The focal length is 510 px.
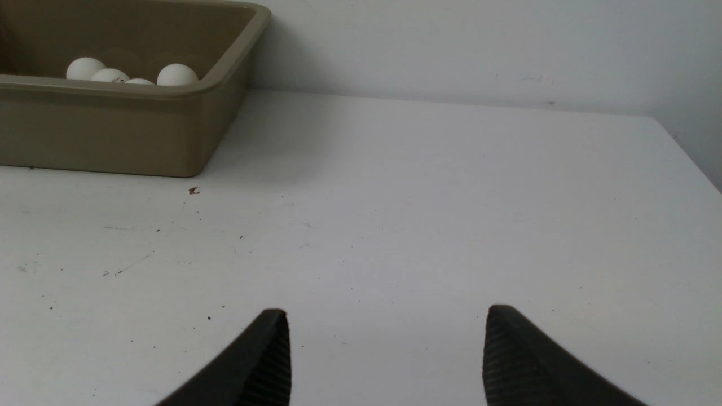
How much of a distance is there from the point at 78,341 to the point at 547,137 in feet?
1.471

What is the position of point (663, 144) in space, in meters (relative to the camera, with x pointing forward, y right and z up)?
(0.538, 0.305, 0.071)

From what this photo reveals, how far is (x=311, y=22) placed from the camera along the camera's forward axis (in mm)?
540

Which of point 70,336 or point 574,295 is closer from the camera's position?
point 70,336

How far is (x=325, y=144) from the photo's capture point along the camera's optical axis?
19.24 inches

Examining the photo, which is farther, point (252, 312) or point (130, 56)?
point (130, 56)

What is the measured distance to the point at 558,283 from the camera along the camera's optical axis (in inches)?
13.97

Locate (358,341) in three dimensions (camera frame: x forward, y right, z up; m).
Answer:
(0.304, -0.008, -0.077)

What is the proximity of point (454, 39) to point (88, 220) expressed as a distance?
388 mm

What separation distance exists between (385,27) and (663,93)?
31.7 cm

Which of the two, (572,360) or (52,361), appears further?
(52,361)

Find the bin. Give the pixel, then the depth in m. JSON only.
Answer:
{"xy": [113, 130], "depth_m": 0.381}

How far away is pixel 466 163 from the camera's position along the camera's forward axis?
47.8 centimetres

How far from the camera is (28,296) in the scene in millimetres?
315

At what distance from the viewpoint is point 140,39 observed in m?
0.529

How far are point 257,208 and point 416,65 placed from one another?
266mm

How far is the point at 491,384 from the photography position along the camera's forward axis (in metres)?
0.112

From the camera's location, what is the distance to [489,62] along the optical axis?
1.830 ft
